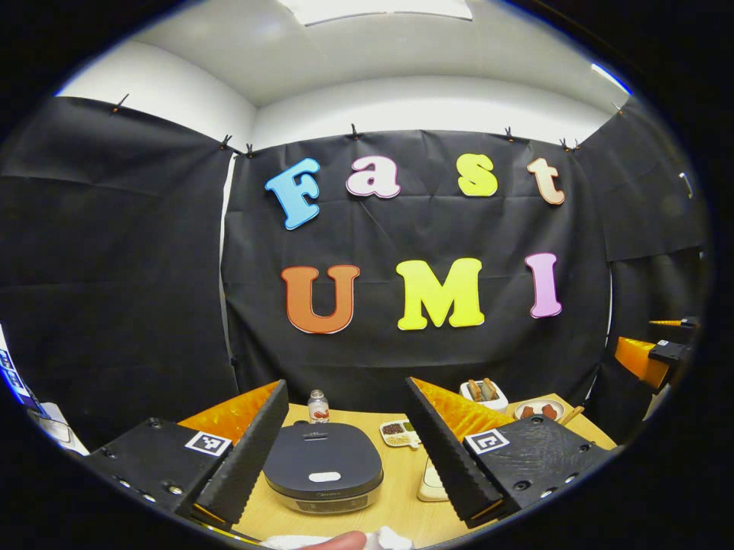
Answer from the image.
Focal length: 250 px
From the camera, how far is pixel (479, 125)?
about 104.2 cm
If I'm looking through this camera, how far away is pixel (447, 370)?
about 81.2 cm
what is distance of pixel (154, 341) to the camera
about 58.9 cm
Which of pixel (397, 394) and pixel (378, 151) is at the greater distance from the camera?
pixel (378, 151)
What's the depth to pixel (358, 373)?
about 84.9 cm
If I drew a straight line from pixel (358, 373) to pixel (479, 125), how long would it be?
about 155.7 cm
